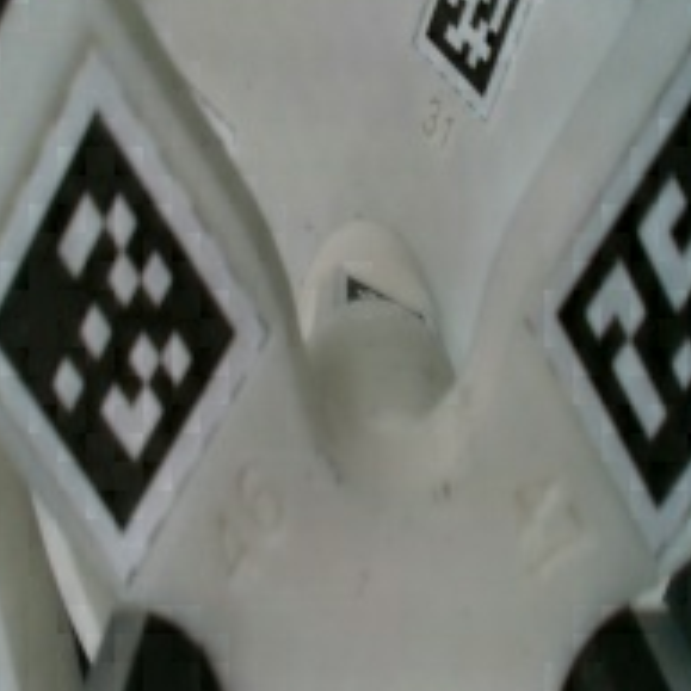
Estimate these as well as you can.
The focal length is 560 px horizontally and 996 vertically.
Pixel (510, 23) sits 163 mm from the camera.
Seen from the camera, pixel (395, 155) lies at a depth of 160 mm.
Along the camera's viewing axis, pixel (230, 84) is 157 mm out.
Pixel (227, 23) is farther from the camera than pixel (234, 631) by 81 mm.
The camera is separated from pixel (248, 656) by 74 mm.
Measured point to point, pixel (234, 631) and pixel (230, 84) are 106 mm apart.
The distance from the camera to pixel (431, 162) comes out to 161 mm.
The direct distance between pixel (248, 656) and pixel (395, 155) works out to 105 mm.
